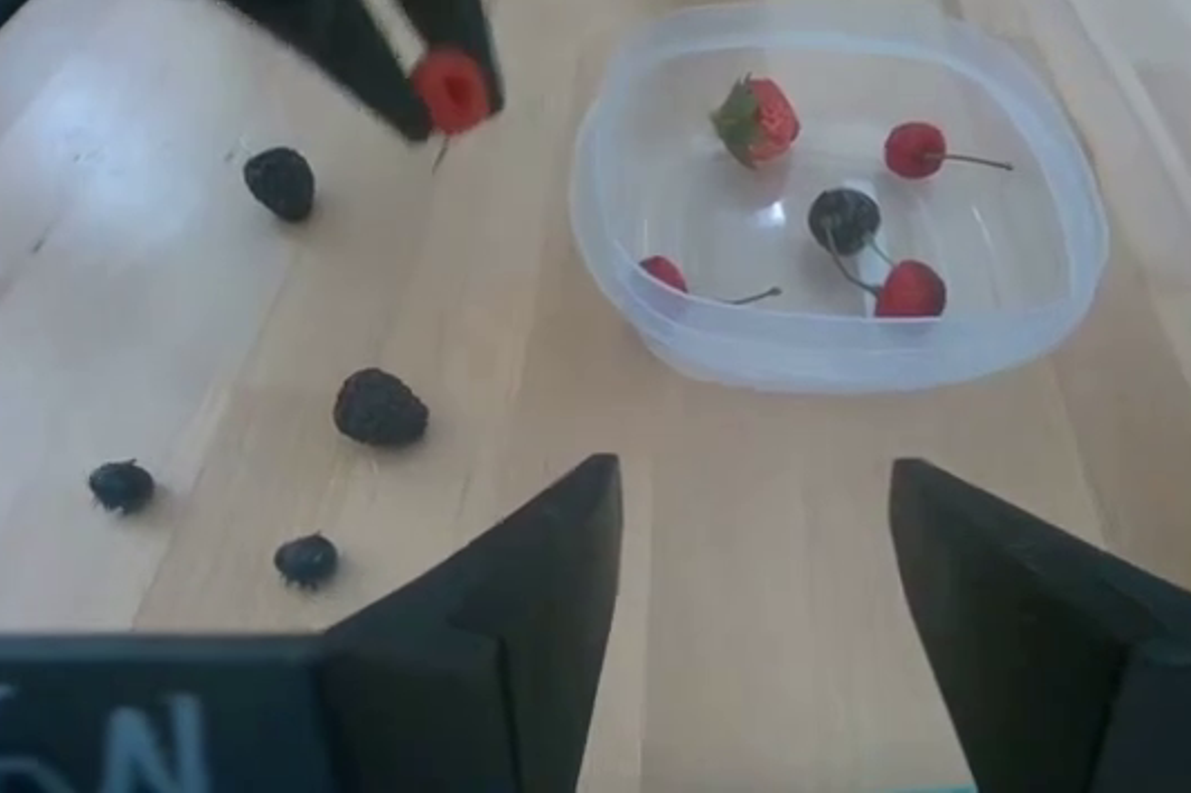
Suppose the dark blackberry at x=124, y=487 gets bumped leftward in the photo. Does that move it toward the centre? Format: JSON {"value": "no"}
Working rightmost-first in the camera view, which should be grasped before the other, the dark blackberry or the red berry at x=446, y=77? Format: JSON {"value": "the red berry"}
